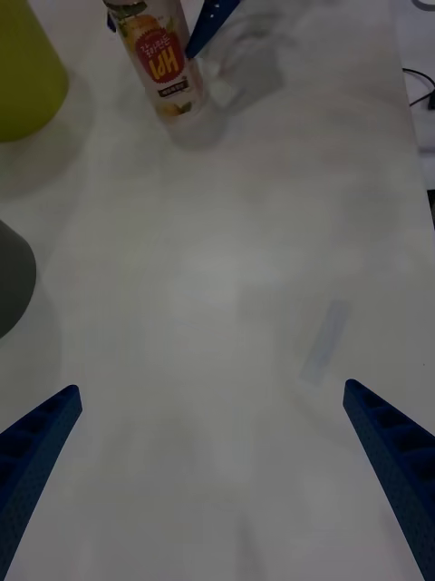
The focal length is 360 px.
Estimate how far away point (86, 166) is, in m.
0.460
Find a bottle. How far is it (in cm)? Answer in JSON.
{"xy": [163, 54], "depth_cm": 35.3}
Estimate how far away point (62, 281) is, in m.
0.414
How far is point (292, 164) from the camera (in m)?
0.392
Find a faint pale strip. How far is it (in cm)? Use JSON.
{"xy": [324, 339], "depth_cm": 33.1}
